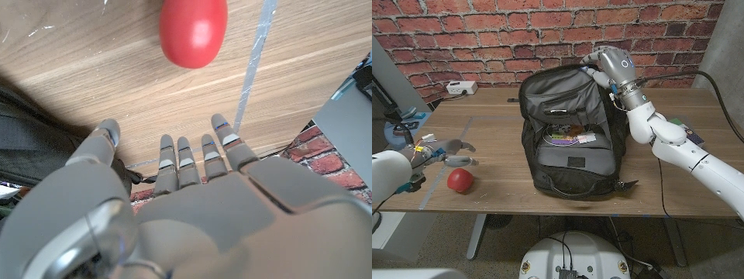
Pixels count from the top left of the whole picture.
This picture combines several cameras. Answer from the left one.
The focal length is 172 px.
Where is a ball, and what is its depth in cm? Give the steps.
Pixel: (192, 31)
Endpoints: (159, 34), (224, 34)
Apparent size = 224 - 159 = 65 px
Real size: about 6.6 cm
Depth = focal length * real size / apparent size = 172 * 6.6 / 65 = 17.5 cm
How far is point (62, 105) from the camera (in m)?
0.305
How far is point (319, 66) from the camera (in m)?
0.319
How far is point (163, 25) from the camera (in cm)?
17.4
